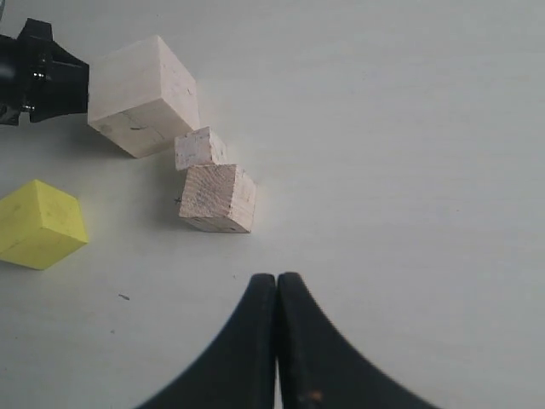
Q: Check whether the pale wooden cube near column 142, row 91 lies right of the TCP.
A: no
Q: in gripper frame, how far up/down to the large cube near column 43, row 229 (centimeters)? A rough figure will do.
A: 10 centimeters down
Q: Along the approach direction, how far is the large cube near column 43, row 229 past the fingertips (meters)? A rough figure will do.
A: 0.26 meters
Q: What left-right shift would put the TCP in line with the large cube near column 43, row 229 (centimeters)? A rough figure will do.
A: 21 centimeters left
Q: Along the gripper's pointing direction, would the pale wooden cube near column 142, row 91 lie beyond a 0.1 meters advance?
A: yes
